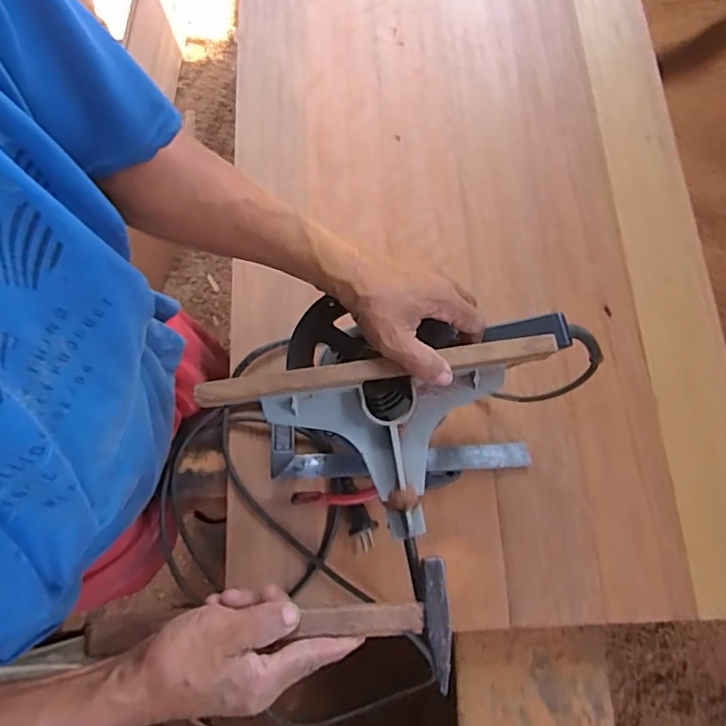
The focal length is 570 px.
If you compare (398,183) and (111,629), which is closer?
(111,629)

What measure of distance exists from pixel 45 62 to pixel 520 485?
61.3 cm

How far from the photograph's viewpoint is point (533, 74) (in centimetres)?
79.9

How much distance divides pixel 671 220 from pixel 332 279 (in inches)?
21.31

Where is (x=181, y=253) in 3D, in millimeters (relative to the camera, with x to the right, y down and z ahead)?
(-466, -286, 1444)

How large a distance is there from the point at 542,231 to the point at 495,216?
0.218 feet

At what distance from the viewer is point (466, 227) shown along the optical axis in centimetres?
76.7

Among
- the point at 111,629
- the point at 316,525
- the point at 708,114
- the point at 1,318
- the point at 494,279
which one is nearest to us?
the point at 1,318

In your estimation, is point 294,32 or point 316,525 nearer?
point 316,525

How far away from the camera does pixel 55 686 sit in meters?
0.413

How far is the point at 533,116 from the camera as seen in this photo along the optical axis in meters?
0.790

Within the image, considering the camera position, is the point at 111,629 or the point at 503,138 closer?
the point at 111,629

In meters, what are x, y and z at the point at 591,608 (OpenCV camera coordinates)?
(0.252, 0.264, 0.663)

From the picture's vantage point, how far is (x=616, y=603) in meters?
0.659

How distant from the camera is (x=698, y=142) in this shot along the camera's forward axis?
0.898 meters

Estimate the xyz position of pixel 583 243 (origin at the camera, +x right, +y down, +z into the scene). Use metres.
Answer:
(0.297, -0.164, 0.748)

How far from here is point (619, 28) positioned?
2.648 ft

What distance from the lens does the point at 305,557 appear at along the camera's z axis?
2.256 ft

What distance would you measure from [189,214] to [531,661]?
0.624 metres

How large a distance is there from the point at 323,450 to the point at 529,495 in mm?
245

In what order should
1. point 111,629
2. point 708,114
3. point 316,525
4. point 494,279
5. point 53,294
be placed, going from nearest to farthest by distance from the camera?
1. point 53,294
2. point 111,629
3. point 316,525
4. point 494,279
5. point 708,114

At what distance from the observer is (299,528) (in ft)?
2.250

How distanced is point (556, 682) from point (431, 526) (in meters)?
0.223
